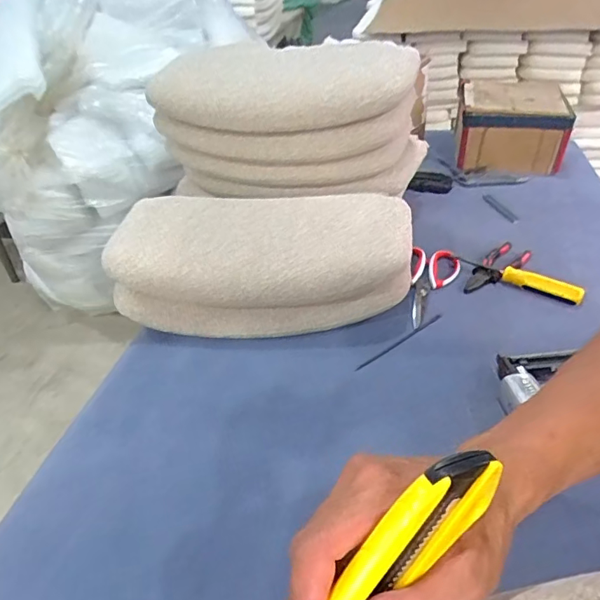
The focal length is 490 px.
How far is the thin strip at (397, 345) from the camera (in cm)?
67.3
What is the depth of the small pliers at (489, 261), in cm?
78.1
